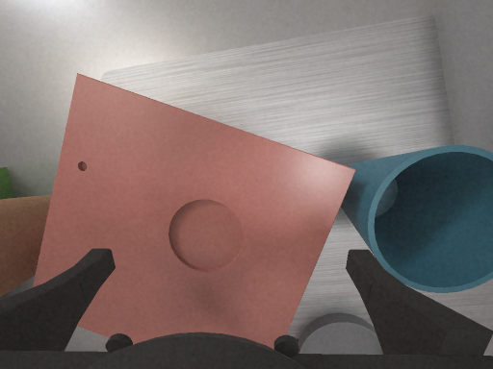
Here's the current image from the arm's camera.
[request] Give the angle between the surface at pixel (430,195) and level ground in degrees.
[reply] Approximately 83 degrees
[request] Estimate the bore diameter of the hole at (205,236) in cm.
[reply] Approximately 4.3 cm
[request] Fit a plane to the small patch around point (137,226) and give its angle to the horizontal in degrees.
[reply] Approximately 0 degrees
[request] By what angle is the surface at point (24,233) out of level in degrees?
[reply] Approximately 86 degrees
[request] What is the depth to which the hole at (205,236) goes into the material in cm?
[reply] Approximately 0.3 cm
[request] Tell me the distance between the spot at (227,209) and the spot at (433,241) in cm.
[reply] Approximately 12.9 cm
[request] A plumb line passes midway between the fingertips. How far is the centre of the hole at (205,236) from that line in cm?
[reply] Approximately 1.7 cm
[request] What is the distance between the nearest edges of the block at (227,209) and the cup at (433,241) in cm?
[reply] Approximately 1.0 cm
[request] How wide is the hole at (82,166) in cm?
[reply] Approximately 0.5 cm
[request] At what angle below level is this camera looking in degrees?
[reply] Approximately 81 degrees
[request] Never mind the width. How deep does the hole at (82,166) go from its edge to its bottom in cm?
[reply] Approximately 0.3 cm
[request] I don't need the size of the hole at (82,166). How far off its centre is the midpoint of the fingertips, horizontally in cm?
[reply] Approximately 9.5 cm
